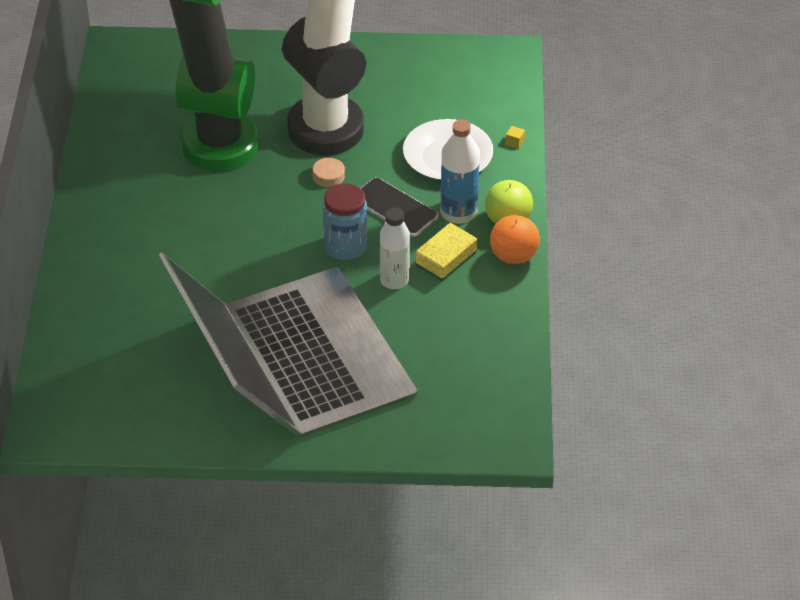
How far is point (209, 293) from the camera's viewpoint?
3.428 metres

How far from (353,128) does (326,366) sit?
54.7 cm

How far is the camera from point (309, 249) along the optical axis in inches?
141.29

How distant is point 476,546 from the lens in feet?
13.175

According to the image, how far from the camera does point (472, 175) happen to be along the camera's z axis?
356.3 centimetres

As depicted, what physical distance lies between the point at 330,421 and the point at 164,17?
2.049 meters

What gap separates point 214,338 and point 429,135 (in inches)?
28.79

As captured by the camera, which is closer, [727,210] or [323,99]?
[323,99]

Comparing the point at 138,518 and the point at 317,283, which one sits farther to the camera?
the point at 138,518

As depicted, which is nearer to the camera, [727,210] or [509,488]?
[509,488]

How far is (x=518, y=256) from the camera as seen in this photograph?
3.525 meters

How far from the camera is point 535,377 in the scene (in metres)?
3.391

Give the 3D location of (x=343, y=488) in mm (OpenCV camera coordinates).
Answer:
(-109, 365, 4111)

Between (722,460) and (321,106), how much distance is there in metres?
1.110

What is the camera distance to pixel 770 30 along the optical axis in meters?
5.085

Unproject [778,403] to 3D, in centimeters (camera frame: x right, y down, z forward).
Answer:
(76.1, 20.8, 426.7)

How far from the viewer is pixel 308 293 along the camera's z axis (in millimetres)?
3501
